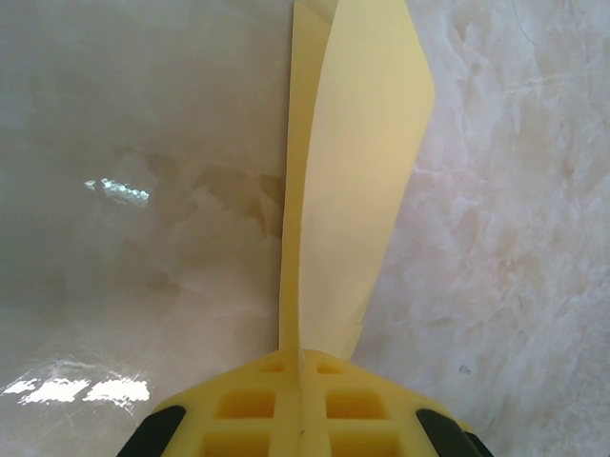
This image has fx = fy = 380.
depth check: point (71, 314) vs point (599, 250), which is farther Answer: The farther one is point (599, 250).
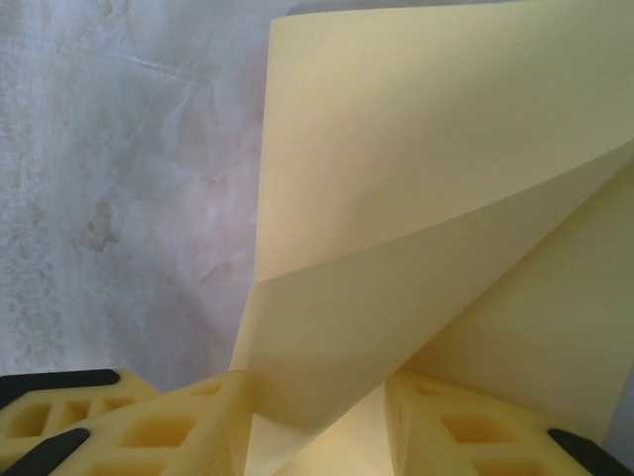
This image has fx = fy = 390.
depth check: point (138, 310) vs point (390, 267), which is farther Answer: The farther one is point (138, 310).
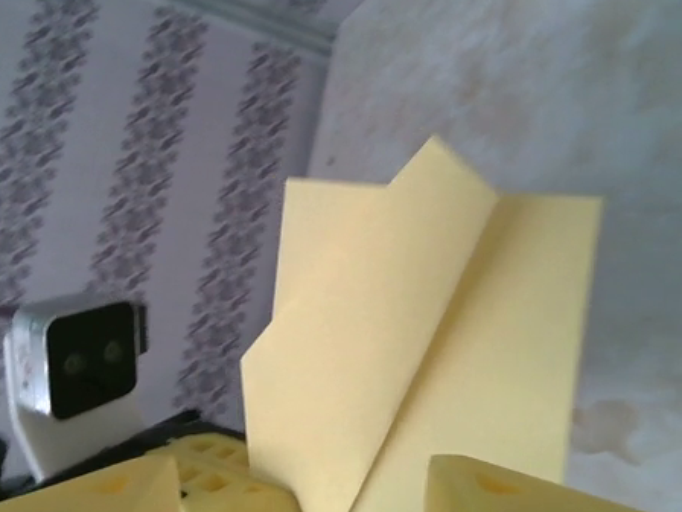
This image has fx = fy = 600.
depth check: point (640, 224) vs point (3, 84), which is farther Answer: The farther one is point (3, 84).
